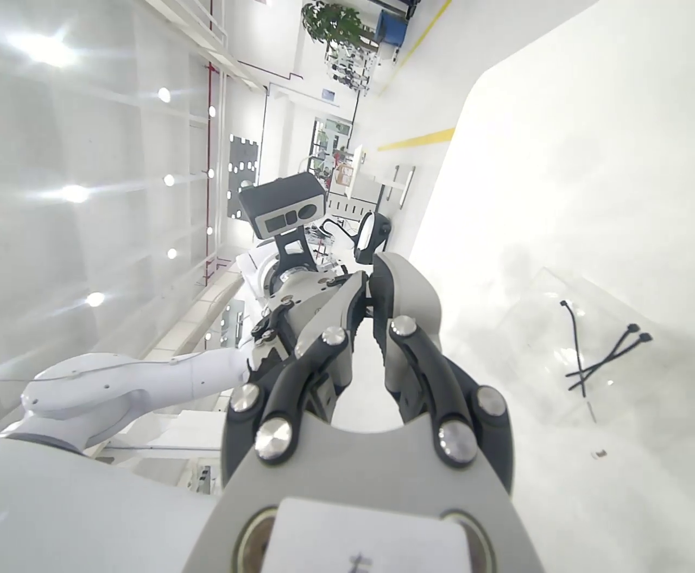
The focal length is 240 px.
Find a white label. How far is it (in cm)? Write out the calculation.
Location: (315, 536)
Edge pixels: (271, 535), (465, 535)
Span in pixels = 465 − 271 = 194 px
Real span ≈ 3.4 cm
Distance = focal length × real span / span in pixels = 240 × 3.4 / 194 = 4.2 cm
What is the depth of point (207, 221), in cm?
668.4
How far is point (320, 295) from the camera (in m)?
0.227
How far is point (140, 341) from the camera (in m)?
5.333
